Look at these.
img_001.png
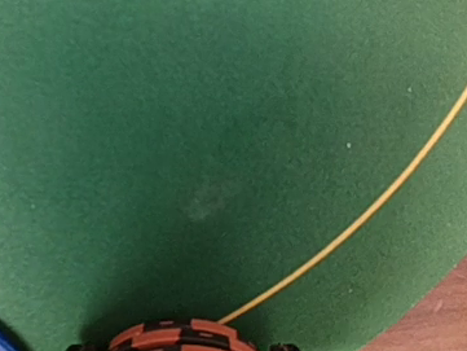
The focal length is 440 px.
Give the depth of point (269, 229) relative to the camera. 9.1 cm.
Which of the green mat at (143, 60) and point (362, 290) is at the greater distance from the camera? Point (362, 290).
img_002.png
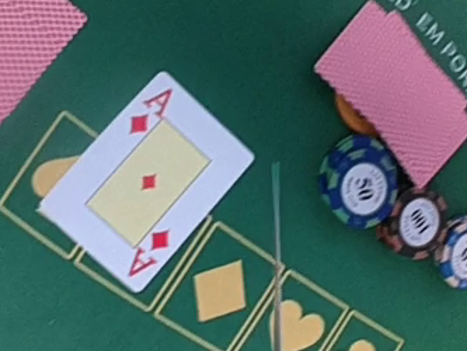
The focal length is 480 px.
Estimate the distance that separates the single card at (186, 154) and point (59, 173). 6.1 cm.
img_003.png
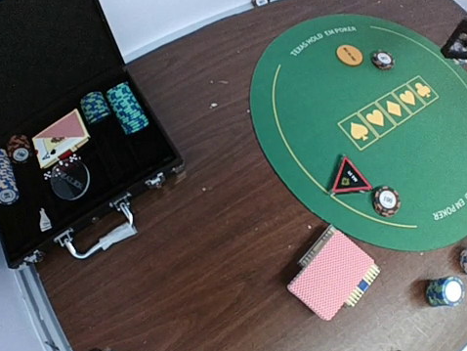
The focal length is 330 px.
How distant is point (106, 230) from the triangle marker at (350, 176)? 35.2 cm.
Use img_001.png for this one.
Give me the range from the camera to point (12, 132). 7.3 cm.
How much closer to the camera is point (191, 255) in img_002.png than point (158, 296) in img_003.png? 16.7 cm.
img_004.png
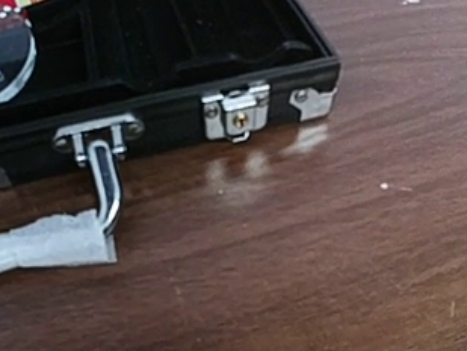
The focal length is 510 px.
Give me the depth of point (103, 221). 17.5 cm.
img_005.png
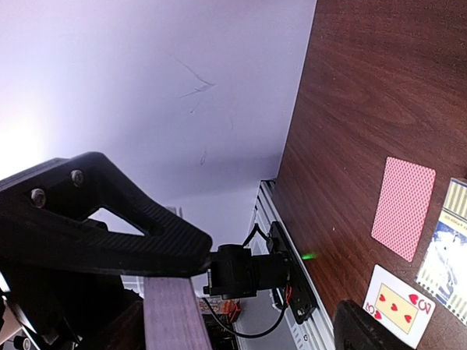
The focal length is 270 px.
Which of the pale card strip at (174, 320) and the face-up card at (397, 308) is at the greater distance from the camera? The face-up card.
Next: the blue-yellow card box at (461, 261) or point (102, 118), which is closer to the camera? The blue-yellow card box at (461, 261).
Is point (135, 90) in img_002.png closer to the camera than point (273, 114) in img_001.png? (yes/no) No.
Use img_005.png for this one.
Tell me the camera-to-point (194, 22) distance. 39.5 cm.
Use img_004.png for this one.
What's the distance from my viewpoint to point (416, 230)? 18.9 cm.
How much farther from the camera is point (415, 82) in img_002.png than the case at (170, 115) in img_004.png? 6.3 cm.
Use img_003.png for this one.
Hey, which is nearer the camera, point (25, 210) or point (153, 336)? Point (153, 336).
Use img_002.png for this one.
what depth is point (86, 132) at 21.6 cm.
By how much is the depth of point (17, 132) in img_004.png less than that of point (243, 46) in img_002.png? 5.8 cm.
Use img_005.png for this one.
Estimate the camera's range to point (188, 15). 38.6 cm.
